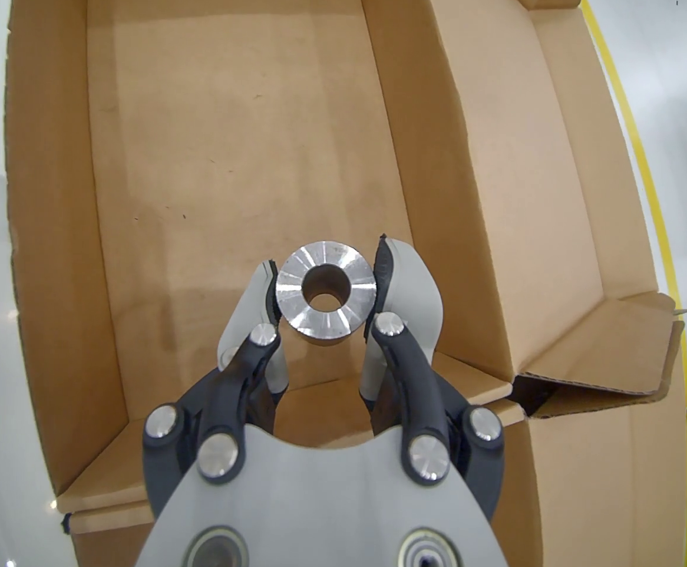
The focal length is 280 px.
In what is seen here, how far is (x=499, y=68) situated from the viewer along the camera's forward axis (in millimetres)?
178

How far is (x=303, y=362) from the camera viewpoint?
0.19 metres

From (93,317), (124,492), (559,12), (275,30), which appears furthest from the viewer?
(559,12)

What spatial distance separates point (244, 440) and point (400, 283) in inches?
2.65

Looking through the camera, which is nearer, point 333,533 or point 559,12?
point 333,533

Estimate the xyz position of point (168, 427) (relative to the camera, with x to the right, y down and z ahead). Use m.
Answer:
(-0.043, 0.035, 0.069)

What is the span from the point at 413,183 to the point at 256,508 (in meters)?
0.19

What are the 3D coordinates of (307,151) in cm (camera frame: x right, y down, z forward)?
(-2.6, -9.3, 19.1)

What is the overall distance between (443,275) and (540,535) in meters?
0.16

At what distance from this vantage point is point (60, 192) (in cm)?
13.1

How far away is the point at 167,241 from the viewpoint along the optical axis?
173 millimetres

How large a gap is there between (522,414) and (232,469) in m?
0.15

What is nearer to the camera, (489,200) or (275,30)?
(489,200)

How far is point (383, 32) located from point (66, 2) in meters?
0.21

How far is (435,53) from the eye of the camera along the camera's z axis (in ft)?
0.48

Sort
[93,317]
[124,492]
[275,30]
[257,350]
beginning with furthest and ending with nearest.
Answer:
[275,30] > [93,317] > [124,492] > [257,350]

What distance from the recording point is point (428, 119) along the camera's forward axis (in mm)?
166

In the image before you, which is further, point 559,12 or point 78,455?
point 559,12

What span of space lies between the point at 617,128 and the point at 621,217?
0.09m

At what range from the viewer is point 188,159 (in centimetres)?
17.5

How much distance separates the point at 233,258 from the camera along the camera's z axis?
0.18 m

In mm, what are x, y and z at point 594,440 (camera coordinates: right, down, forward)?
(183, 115, 201)

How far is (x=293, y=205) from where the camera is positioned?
0.621 ft
